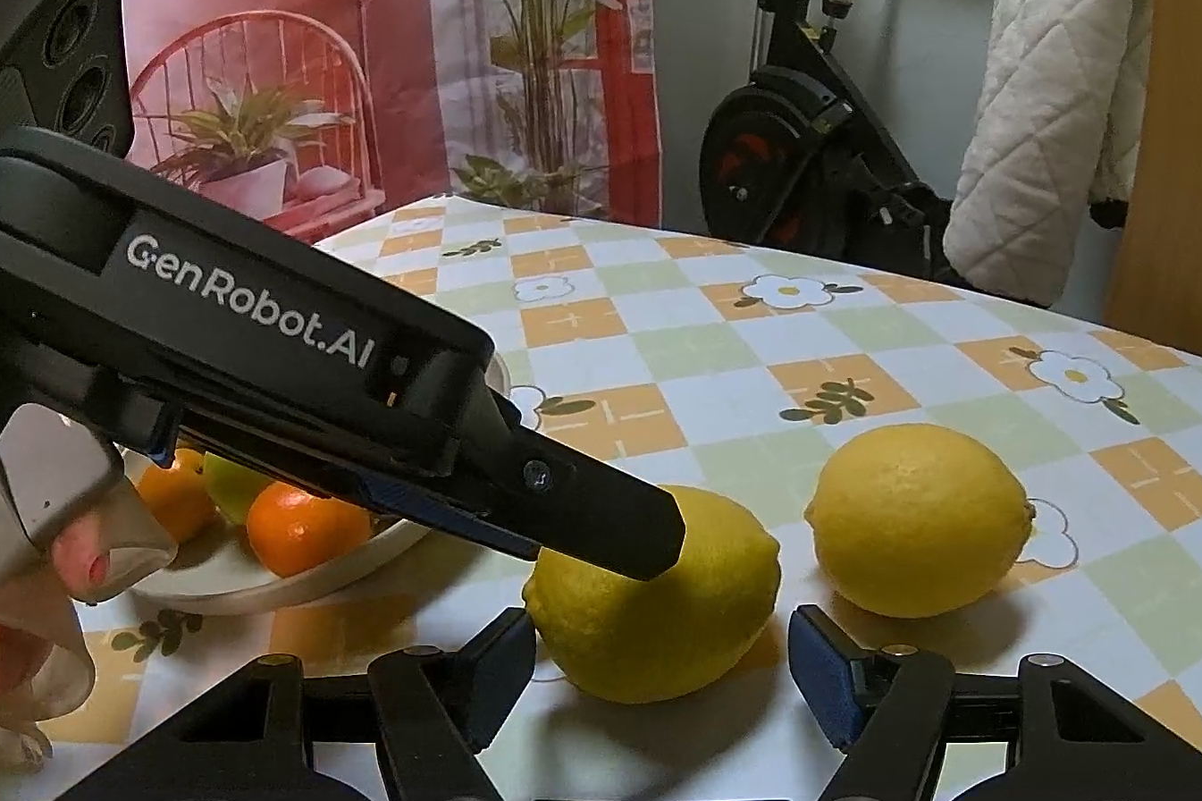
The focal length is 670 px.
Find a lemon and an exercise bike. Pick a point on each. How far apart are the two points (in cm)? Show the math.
Lemon: at (626, 639), depth ≈ 13.5 cm
Exercise bike: at (799, 166), depth ≈ 113.2 cm
Difference in the image plane ≈ 64.1 cm
Depth difference = 113.2 - 13.5 = 99.7 cm
Total distance = √(difference in the image plane² + depth difference²) = √(64.1² + 99.7²) = 118.5 cm
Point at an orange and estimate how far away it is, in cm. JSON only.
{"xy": [298, 530], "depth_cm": 19.1}
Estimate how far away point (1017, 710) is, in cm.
8.0
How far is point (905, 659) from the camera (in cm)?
9.7
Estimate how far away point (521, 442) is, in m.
0.106
